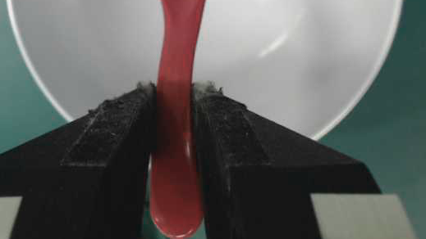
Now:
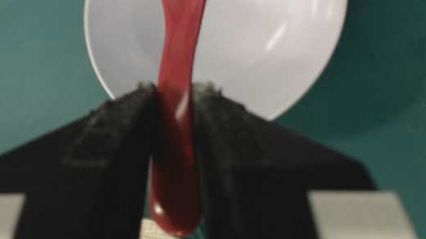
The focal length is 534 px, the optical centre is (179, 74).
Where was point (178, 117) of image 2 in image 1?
moved
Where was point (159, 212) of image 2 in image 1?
moved
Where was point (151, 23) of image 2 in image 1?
out of view
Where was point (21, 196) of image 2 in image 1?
on the gripper
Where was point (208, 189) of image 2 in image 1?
on the gripper
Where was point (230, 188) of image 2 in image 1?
on the gripper
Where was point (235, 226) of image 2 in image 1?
on the gripper
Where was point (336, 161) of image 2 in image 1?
on the gripper
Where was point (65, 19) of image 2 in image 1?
out of view
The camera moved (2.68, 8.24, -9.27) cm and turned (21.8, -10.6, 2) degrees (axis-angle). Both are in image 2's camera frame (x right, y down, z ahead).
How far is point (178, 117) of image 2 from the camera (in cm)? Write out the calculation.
Match in image 1: it moved, so can't triangulate
Depth by eye ≈ 14.3 cm
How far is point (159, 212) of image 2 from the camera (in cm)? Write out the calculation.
Match in image 1: it moved, so can't triangulate
Depth by eye ≈ 14.0 cm
